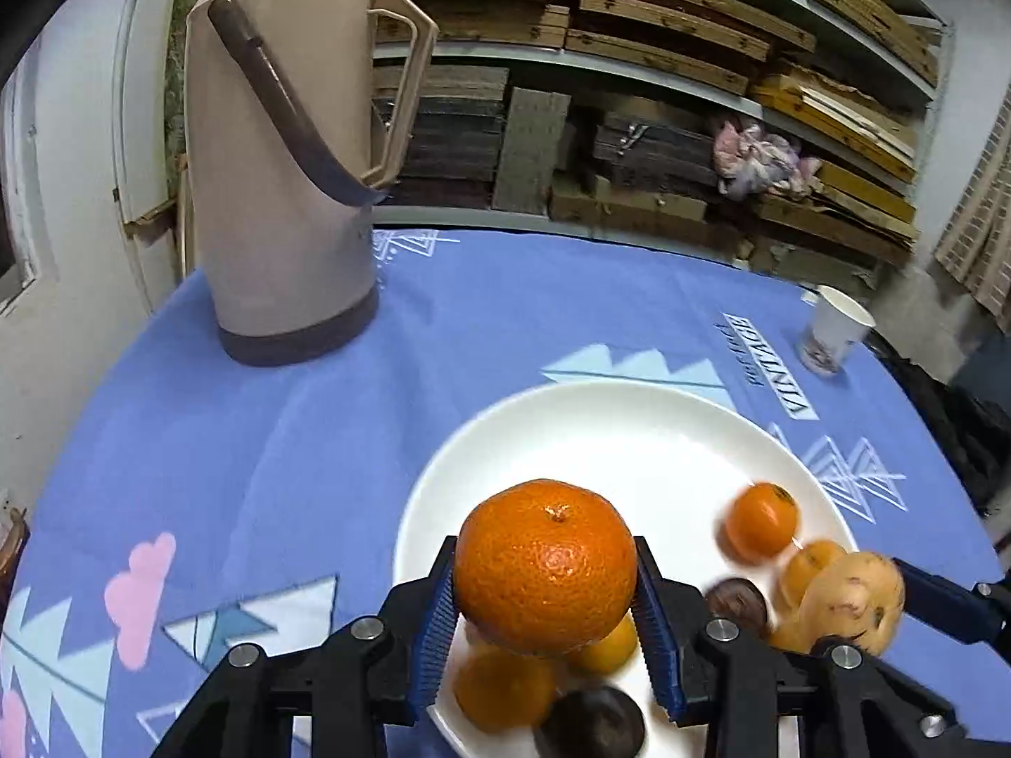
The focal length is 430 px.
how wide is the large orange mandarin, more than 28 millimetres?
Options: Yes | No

Yes

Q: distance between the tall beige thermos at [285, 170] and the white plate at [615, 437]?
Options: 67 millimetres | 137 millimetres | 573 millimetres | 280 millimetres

280 millimetres

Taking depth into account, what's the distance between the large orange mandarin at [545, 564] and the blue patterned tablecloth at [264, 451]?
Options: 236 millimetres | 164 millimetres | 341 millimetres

236 millimetres

